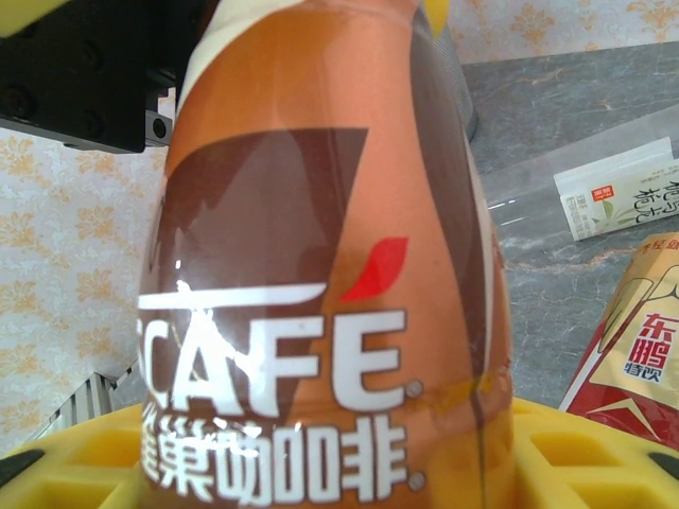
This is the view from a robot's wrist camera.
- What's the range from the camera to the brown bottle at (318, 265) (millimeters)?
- 48 mm, roughly.
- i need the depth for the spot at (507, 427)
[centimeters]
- Somewhere near 5.7 cm.
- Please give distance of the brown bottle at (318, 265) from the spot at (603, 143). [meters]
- About 0.417 m, straight-line.
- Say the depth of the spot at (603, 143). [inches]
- Its depth is about 14.8 in.
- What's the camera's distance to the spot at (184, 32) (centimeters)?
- It's 11.4 cm away.
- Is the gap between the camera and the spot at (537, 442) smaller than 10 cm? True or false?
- true
